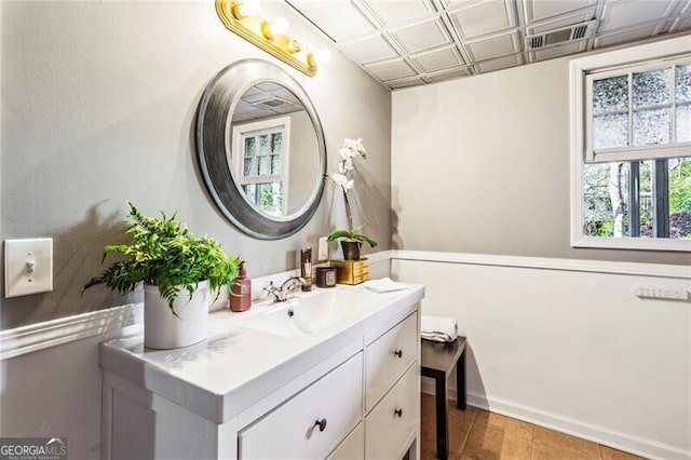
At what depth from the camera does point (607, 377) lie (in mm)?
1926

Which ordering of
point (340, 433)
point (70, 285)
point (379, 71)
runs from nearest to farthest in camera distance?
point (70, 285)
point (340, 433)
point (379, 71)

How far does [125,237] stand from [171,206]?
0.17 m

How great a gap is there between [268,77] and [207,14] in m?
0.31

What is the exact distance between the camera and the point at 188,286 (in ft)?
2.85

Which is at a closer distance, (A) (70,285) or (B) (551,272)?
(A) (70,285)

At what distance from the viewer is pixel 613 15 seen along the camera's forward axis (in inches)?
63.9

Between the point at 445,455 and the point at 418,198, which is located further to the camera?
the point at 418,198

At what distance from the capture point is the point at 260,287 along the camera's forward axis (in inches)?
56.6

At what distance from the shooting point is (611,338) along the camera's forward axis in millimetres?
1912

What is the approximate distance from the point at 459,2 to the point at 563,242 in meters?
1.44

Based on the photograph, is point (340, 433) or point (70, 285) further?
point (340, 433)

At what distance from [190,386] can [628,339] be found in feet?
7.31

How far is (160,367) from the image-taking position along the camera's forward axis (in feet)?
2.57

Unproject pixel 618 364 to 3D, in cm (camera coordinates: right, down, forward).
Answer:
(152, 75, 190)

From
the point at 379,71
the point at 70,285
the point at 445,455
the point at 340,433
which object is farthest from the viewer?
the point at 379,71

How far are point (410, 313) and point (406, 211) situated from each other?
42.6 inches

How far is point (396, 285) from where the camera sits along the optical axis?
1.65 m

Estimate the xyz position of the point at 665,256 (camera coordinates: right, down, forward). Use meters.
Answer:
(1.68, 0.14, 1.79)

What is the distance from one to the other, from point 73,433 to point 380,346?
94 cm

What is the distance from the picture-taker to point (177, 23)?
113 cm

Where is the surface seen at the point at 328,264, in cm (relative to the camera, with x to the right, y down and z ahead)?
(-9, 18, 179)

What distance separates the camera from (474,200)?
2.28m
